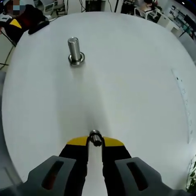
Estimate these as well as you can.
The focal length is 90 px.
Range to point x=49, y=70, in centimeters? 17.2 cm
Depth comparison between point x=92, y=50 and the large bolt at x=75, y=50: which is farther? point x=92, y=50
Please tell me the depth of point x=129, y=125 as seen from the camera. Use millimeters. 155 mm
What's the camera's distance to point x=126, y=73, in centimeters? 18.6 cm
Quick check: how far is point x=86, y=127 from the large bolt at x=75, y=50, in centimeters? 14.0 cm
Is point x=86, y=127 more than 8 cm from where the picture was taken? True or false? true
